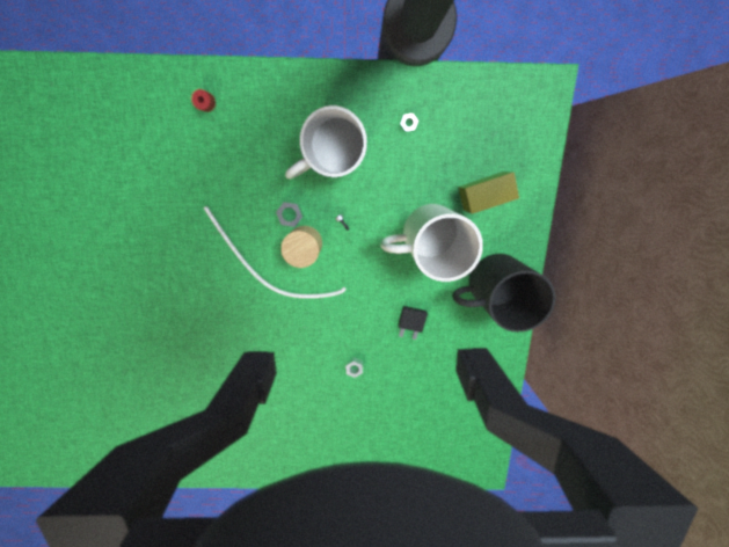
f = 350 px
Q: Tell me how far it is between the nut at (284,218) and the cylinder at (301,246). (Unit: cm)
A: Approx. 5.5 cm.
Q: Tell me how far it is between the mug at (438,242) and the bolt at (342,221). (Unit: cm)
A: Approx. 14.4 cm.
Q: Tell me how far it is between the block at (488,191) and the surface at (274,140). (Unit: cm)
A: Approx. 29.5 cm.
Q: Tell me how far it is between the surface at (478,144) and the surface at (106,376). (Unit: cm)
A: Approx. 68.8 cm.
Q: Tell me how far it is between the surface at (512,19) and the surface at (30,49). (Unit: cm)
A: Approx. 167.2 cm.
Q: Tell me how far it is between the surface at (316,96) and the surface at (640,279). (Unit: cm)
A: Approx. 61.0 cm.
